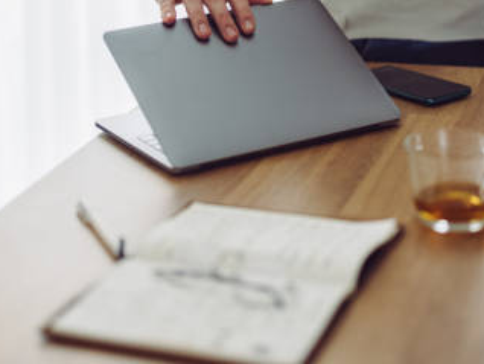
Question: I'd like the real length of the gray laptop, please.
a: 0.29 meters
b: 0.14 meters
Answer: a

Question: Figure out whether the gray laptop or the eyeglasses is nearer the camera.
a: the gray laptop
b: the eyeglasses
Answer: b

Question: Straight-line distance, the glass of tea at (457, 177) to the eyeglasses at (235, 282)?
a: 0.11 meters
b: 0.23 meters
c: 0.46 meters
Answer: b

